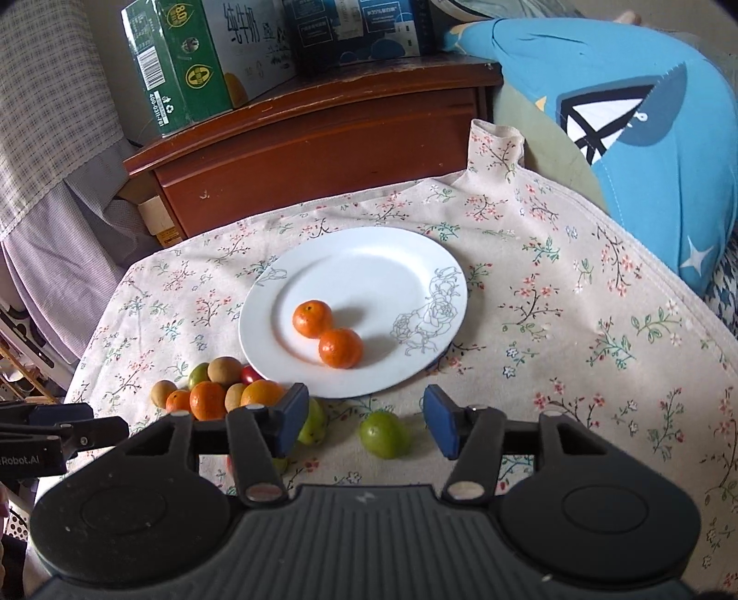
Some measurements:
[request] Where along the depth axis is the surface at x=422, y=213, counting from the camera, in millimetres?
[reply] 393
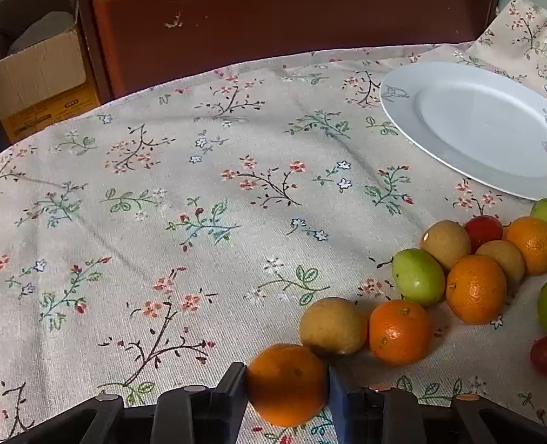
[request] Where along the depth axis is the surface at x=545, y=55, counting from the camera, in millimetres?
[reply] 357
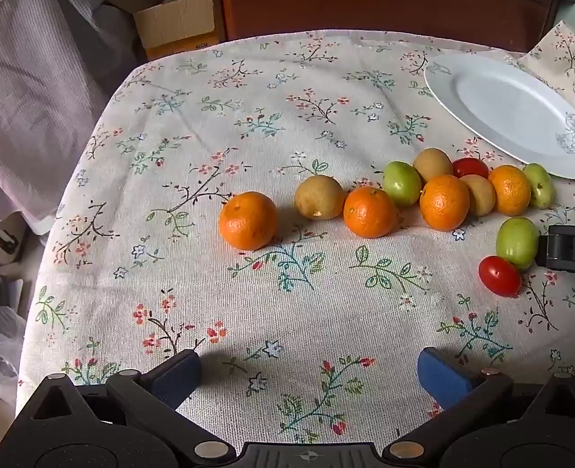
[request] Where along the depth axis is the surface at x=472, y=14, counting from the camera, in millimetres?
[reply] 311
